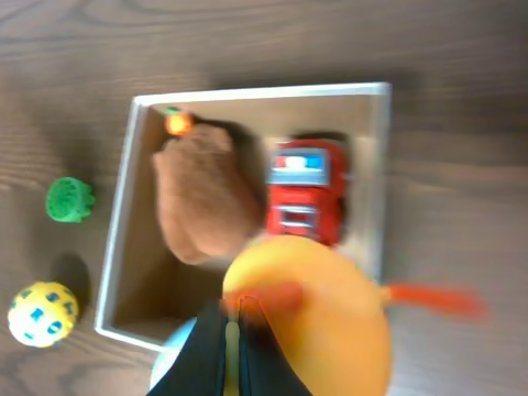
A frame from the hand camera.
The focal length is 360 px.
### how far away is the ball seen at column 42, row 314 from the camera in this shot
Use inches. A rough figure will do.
14in

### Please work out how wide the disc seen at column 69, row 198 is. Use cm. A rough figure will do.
6cm

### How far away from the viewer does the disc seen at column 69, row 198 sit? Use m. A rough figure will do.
0.40m

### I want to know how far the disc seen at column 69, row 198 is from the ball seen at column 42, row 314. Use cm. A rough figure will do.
12cm

